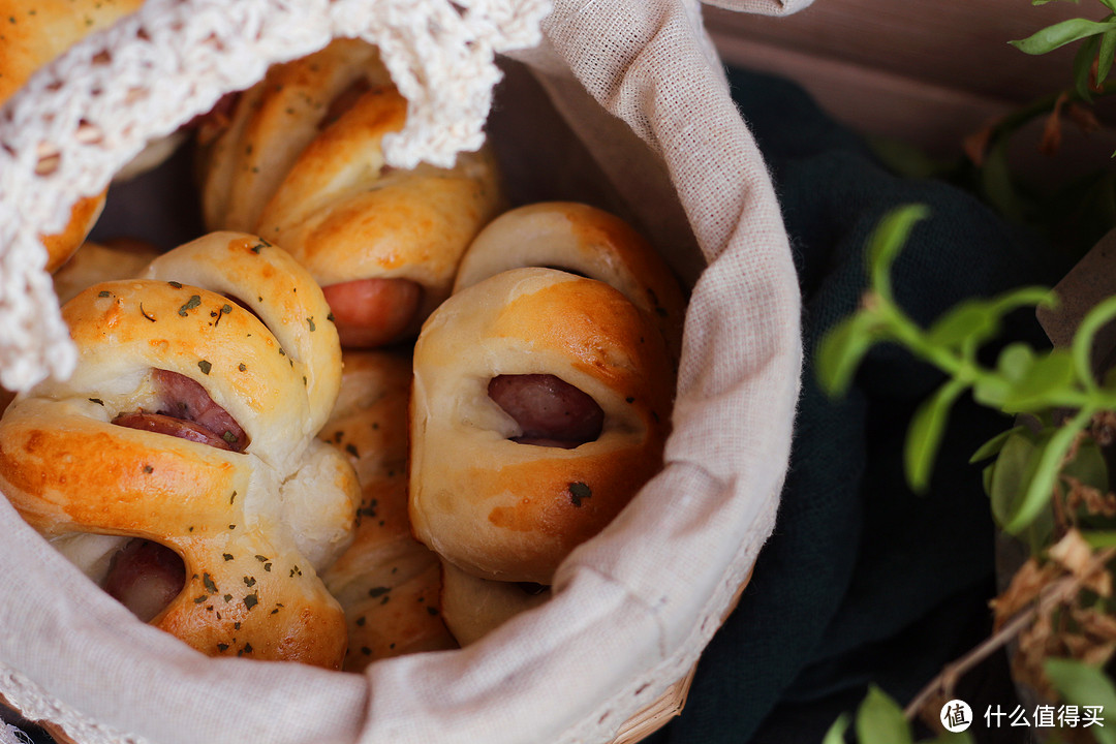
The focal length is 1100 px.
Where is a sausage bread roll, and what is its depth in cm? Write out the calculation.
Pixel: (382, 521)
Endpoints: (367, 351), (392, 655)
Size in pixels = sqrt((392 - 367)^2 + (655 - 351)^2) = 305 px
Real size: about 7.6 cm
Depth = focal length * real size / size in pixels = 1100 * 7.6 / 305 = 27.4 cm
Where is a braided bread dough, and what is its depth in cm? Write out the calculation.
Pixel: (474, 433)
Endpoints: (472, 574), (588, 279)
Size in pixels = sqrt((588 - 472)^2 + (574 - 279)^2) = 317 px
Real size: about 6.9 cm
Depth = focal length * real size / size in pixels = 1100 * 6.9 / 317 = 23.9 cm
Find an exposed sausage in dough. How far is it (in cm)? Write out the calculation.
Pixel: (187, 414)
Endpoints: (121, 414), (247, 436)
Size in pixels = sqrt((247 - 121)^2 + (436 - 414)^2) = 128 px
Real size: about 2.8 cm
Depth = focal length * real size / size in pixels = 1100 * 2.8 / 128 = 24.1 cm
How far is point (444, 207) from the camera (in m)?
0.28
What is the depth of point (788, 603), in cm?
26.0
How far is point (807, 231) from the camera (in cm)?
27.8
